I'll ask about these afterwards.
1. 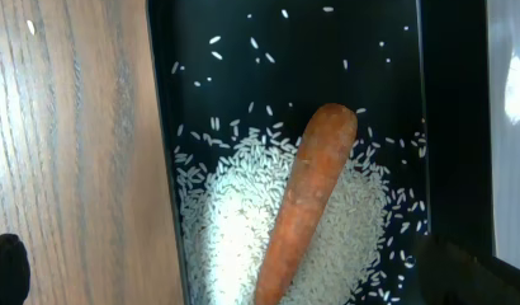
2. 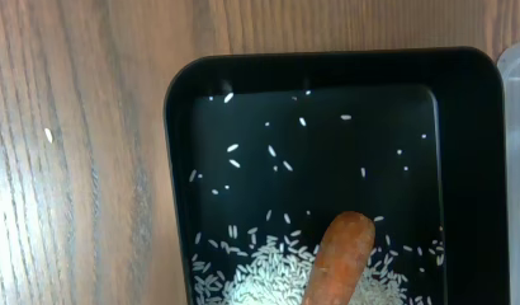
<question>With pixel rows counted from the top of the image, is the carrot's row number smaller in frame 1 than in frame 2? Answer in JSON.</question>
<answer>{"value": "yes"}</answer>
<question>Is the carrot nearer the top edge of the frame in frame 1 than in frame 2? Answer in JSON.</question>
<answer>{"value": "yes"}</answer>
